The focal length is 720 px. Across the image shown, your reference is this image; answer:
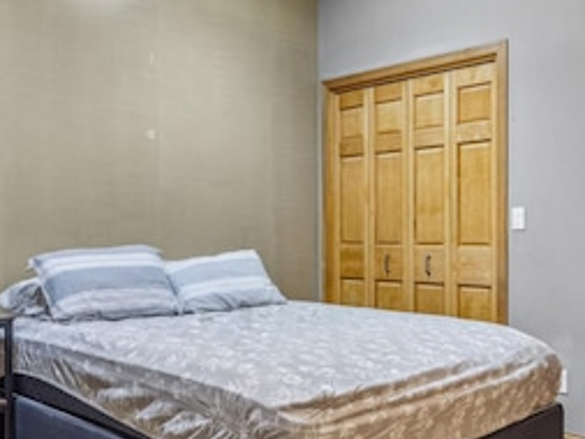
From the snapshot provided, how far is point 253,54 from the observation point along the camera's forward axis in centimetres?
467

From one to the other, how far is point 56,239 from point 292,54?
212 centimetres

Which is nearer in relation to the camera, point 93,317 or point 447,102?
point 93,317

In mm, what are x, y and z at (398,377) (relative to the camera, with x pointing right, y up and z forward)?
(330, -490, 2230)

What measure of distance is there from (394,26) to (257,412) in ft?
10.4

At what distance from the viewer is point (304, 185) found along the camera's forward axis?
5000 millimetres

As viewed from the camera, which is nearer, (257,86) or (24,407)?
(24,407)

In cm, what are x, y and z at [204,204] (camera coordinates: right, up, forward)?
(-54, 10, 438)

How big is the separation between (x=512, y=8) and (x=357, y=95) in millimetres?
1268

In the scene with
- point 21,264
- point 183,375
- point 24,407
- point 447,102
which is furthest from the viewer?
point 447,102

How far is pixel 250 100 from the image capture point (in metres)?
4.65

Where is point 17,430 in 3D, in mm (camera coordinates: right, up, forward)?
(-1180, -905, 3094)

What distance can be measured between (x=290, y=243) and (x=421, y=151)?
1104mm

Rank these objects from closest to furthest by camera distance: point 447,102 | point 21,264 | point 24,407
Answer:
point 24,407 < point 21,264 < point 447,102

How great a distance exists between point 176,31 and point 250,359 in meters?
2.53

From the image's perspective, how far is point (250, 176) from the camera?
4646mm

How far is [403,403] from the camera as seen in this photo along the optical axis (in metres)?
2.20

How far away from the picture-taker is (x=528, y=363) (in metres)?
2.77

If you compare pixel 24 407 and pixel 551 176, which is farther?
pixel 551 176

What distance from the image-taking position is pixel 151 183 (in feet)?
13.5

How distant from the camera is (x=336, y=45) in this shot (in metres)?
4.95

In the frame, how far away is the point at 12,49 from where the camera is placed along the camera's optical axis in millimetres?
3562

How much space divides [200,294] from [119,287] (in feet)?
1.43
